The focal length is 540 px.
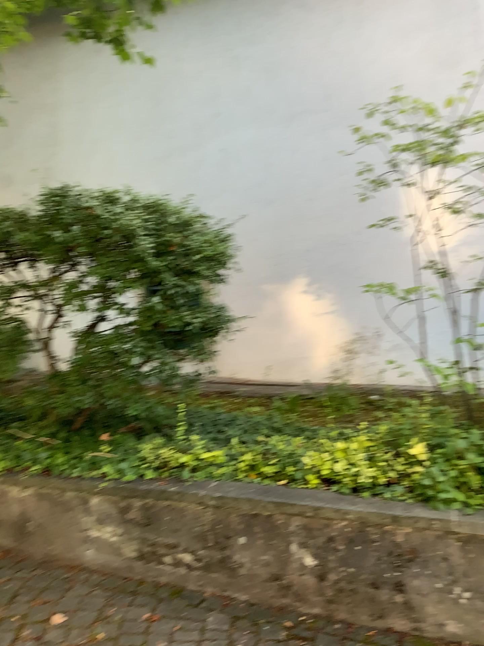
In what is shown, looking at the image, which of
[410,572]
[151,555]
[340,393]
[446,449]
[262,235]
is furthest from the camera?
[340,393]

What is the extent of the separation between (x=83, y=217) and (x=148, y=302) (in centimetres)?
59

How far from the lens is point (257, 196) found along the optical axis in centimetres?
366

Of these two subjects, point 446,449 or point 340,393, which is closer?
point 446,449

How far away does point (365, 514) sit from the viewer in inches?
85.7

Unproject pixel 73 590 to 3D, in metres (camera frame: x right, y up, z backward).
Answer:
(-0.73, -1.20, -2.33)

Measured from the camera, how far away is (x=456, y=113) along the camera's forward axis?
2820mm

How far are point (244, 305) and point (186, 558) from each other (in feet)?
4.49

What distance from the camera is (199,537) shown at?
250cm

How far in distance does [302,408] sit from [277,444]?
87 cm

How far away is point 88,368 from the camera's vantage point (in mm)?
3215

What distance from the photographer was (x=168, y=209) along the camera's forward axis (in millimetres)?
2689

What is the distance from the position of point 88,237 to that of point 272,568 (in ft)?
6.00

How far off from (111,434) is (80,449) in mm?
255

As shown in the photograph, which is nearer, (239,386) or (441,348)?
(239,386)

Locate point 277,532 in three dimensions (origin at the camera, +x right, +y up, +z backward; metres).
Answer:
(0.16, -0.95, -2.34)

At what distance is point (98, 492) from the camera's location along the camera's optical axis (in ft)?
9.07

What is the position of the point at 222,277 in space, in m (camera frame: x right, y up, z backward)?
(-0.10, 0.20, -2.85)

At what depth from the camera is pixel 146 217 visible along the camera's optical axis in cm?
264

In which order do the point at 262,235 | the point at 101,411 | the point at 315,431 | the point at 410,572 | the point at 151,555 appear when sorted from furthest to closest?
1. the point at 262,235
2. the point at 101,411
3. the point at 315,431
4. the point at 151,555
5. the point at 410,572

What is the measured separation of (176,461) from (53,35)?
10.8 ft

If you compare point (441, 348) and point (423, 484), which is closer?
point (423, 484)

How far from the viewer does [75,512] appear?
2.81 m
